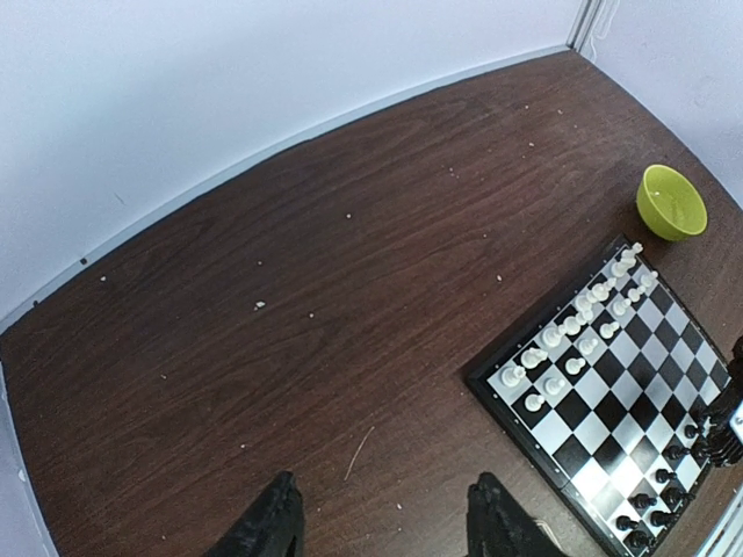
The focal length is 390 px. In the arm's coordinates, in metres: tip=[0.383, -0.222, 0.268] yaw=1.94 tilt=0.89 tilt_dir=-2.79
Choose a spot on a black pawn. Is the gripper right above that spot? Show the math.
Black pawn: pixel (625, 522)
Going straight down, the gripper lands at: (379, 476)
Gap right in the picture ≈ 0.238 m
Gap up in the picture ≈ -0.069 m
Picture right, in the arm's axes = (cos(yaw), sin(yaw)) = (cos(1.94), sin(1.94)) = (-0.361, 0.933)
Picture up, in the arm's axes = (-sin(yaw), cos(yaw)) = (-0.933, -0.361)
Move = gap right × picture right + gap up × picture up = 0.238 × (-0.361, 0.933) + (-0.069) × (-0.933, -0.361) = (-0.022, 0.247) m
Target = tip + move = (0.383, -0.222) + (-0.022, 0.247) = (0.361, 0.025) m
Distance to move = √((-0.022)² + 0.247²) = 0.248 m
Lined up (within 0.02 m)? 0.248 ≥ 0.02, so no
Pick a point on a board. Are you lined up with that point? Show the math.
Board: pixel (599, 435)
Going straight down, the gripper lands at: (379, 476)
Gap right in the picture ≈ 0.214 m
Gap up in the picture ≈ 0.024 m
Picture right, in the arm's axes = (cos(yaw), sin(yaw)) = (cos(1.94), sin(1.94)) = (-0.361, 0.933)
Picture up, in the arm's axes = (-sin(yaw), cos(yaw)) = (-0.933, -0.361)
Move = gap right × picture right + gap up × picture up = 0.214 × (-0.361, 0.933) + 0.024 × (-0.933, -0.361) = (-0.100, 0.191) m
Target = tip + move = (0.383, -0.222) + (-0.100, 0.191) = (0.283, -0.031) m
Distance to move = √((-0.100)² + 0.191²) = 0.216 m
Lined up (within 0.02 m)? 0.216 ≥ 0.02, so no
